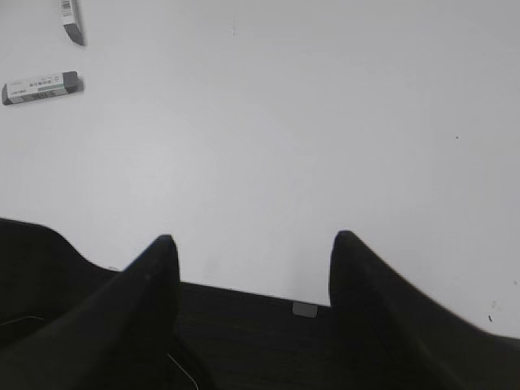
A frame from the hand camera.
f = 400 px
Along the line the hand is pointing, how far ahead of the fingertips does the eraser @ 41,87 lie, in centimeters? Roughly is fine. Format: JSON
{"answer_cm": 24}
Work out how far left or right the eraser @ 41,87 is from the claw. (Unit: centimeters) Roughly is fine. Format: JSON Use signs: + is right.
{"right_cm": -17}
